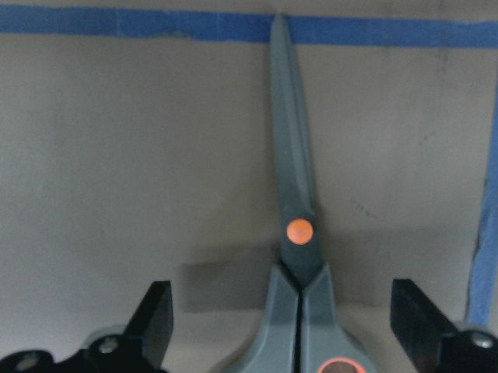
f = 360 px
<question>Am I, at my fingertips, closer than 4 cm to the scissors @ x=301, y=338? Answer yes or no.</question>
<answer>yes</answer>
